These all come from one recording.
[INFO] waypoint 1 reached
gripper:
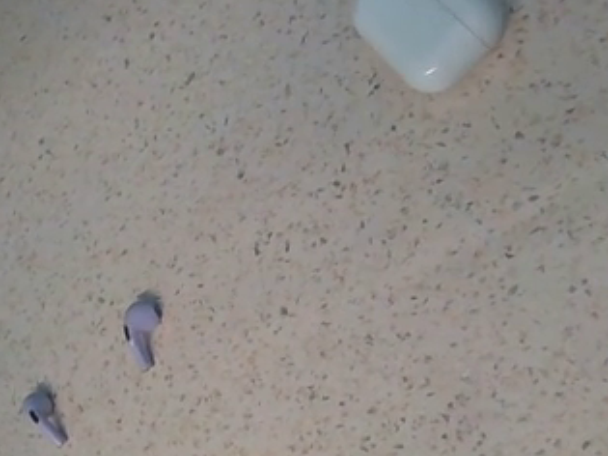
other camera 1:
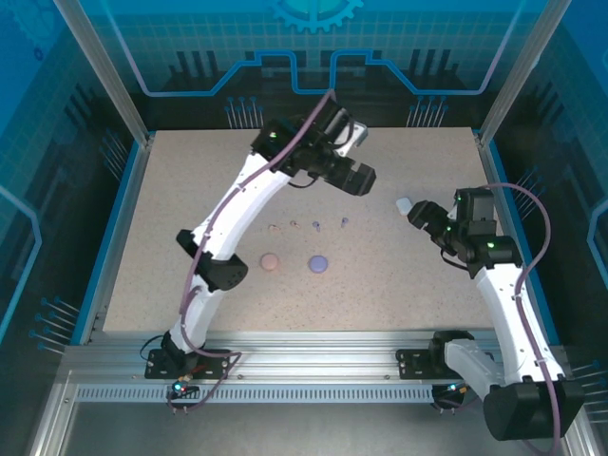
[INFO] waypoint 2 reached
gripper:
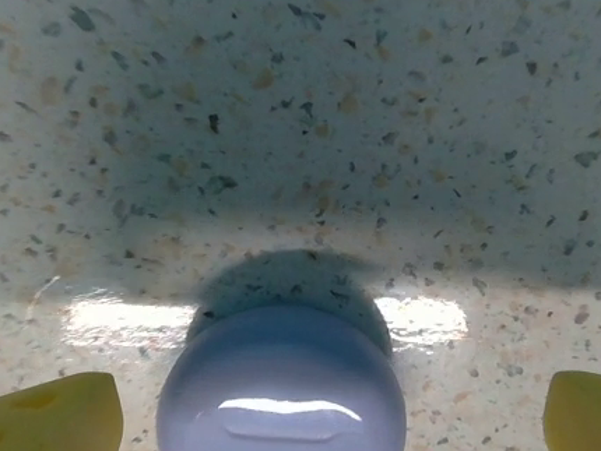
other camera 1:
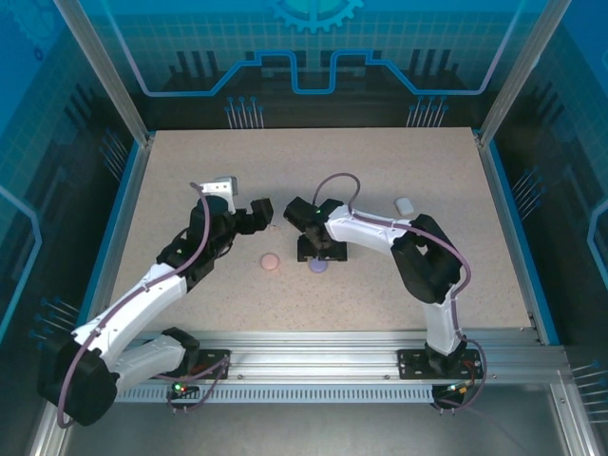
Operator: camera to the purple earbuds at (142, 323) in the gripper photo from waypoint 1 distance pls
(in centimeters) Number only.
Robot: 35.6
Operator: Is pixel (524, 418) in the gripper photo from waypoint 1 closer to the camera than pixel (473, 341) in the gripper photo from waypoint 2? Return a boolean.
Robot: False
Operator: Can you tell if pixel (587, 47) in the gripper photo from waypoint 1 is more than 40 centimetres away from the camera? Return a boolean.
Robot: False
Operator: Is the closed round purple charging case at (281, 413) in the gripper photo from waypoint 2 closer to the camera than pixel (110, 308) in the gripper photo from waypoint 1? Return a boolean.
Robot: True
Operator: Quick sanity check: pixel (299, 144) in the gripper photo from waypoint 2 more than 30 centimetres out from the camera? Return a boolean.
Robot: False
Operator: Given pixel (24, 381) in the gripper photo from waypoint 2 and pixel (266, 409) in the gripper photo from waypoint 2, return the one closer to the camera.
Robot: pixel (266, 409) in the gripper photo from waypoint 2
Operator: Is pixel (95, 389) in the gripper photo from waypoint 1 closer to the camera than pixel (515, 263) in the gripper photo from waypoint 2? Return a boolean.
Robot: False
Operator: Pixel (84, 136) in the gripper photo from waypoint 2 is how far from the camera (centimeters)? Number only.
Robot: 10.5
